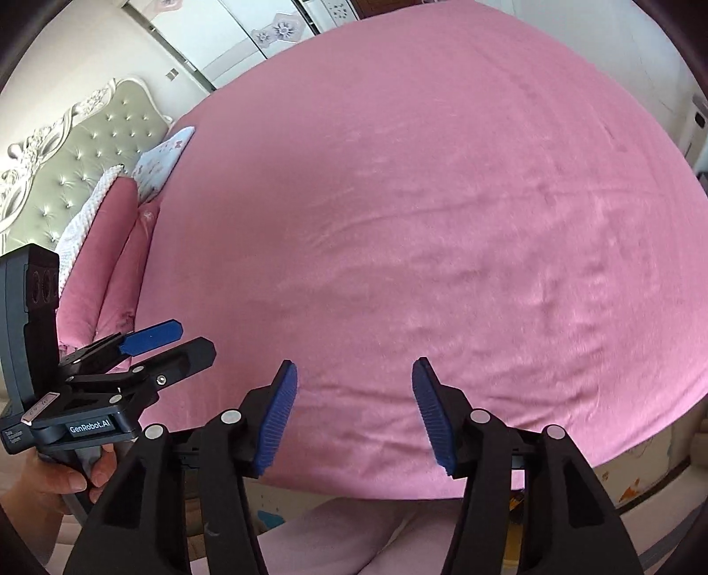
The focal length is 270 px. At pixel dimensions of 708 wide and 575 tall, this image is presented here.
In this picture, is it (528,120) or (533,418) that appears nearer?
(533,418)

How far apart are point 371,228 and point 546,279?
0.841 ft

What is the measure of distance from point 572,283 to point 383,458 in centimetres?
31.1

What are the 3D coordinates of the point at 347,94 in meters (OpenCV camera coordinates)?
(-0.013, -0.526, 0.558)

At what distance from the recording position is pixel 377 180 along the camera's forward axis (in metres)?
0.420

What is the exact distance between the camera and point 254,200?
21.49 inches

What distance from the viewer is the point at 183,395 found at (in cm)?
44.8

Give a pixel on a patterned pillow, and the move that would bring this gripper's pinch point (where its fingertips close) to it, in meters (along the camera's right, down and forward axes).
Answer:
[163,161], offset (-0.865, -0.663, 0.774)

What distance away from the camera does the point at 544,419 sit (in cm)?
21.9

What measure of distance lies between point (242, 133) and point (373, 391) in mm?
851

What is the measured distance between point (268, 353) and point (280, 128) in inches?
23.34

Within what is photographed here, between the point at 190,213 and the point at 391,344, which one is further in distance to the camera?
the point at 190,213

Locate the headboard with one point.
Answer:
[66,163]

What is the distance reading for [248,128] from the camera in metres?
0.707

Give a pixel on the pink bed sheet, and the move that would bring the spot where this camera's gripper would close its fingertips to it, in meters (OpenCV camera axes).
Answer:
(421, 199), offset (0.101, -0.183, 0.246)

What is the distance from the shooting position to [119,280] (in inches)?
23.90

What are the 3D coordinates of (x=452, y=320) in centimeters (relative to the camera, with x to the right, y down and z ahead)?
(11.9, 2.6, 30.6)

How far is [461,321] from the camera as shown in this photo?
0.301 meters

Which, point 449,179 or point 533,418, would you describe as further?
point 449,179

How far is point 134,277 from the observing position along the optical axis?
66.1cm
